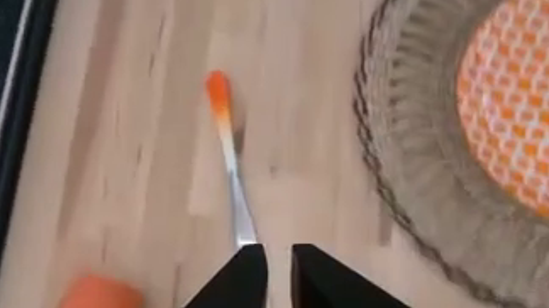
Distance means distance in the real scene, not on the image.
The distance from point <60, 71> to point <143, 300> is 10 inches.
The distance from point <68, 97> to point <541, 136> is 17 inches.
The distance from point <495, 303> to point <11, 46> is 30 inches.
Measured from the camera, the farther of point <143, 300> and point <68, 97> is point <68, 97>.
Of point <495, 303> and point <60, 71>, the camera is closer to point <495, 303>.
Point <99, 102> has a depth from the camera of 21 inches.
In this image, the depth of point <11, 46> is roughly 33 inches.
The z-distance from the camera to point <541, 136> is 17 inches.
